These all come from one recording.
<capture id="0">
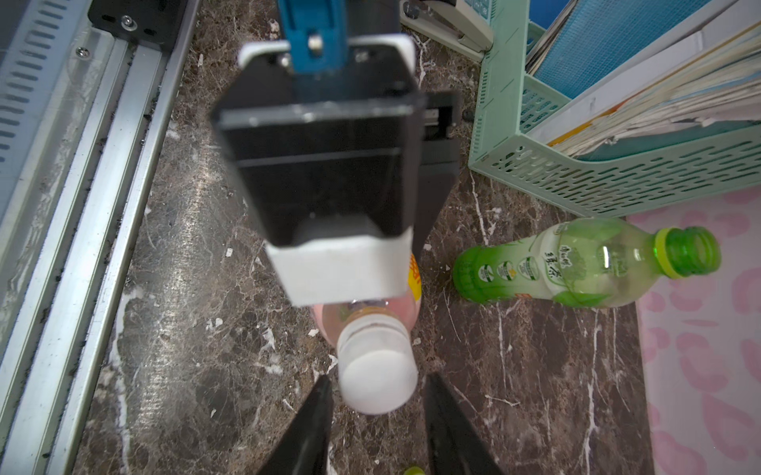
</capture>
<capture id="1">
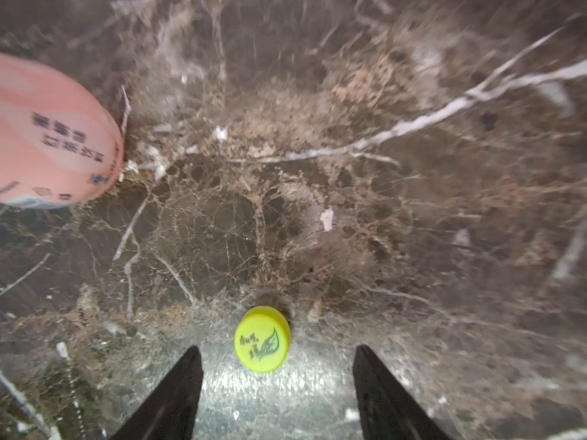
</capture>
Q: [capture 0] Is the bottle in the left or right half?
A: right
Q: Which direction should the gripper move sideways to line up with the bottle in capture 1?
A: left
